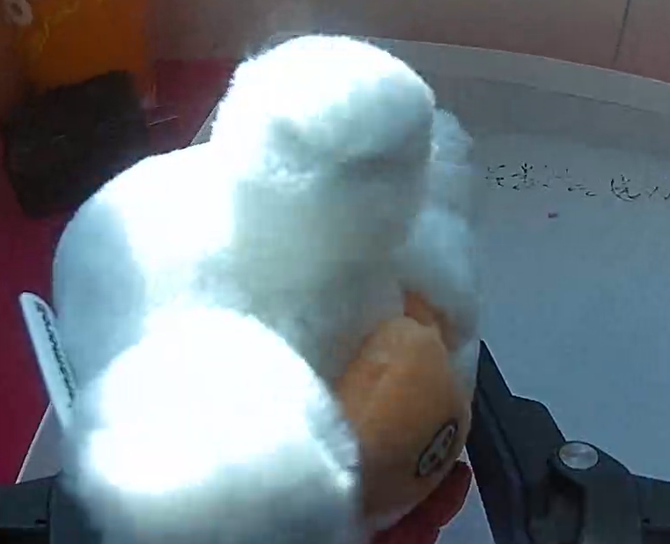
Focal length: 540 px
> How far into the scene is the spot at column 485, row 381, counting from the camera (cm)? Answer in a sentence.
Looking through the camera, the spot at column 485, row 381 is about 10.0 centimeters away.
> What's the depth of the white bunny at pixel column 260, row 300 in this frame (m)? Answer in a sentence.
Seen from the camera, the white bunny at pixel column 260, row 300 lies at a depth of 0.057 meters.
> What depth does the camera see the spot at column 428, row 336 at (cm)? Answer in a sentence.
The spot at column 428, row 336 has a depth from the camera of 6.3 centimeters.
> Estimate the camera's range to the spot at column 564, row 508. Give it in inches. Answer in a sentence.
Measured from the camera, the spot at column 564, row 508 is 2.9 inches away.
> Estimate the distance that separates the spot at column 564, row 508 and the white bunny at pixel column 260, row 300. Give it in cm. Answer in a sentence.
The estimated distance from the white bunny at pixel column 260, row 300 to the spot at column 564, row 508 is 5.7 centimeters.
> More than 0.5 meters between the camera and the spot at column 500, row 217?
No
